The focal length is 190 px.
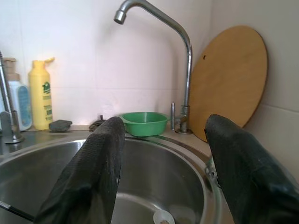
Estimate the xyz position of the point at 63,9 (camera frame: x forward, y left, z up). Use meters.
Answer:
(0.516, 0.234, 0.275)

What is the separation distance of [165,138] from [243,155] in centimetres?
44.4

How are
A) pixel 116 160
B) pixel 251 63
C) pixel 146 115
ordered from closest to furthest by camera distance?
pixel 116 160
pixel 251 63
pixel 146 115

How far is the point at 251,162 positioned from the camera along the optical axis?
6.0cm

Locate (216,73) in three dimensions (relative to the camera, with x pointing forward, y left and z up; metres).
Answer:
(0.485, -0.173, 0.092)

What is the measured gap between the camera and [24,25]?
50.5 cm

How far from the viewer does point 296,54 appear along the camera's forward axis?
0.301m

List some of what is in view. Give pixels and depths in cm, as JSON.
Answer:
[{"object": "tall curved tap", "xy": [188, 47], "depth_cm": 49.6}]

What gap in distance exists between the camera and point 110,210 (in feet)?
0.231

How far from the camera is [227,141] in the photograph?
76mm

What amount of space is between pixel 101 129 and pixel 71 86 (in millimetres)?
520

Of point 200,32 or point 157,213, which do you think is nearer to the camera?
point 157,213

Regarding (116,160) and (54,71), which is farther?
(54,71)

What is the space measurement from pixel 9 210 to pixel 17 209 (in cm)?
1.4

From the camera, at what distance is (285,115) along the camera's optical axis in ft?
1.044

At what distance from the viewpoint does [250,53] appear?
1.271ft

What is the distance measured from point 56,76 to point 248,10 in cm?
51.7

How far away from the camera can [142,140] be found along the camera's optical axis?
0.491 m
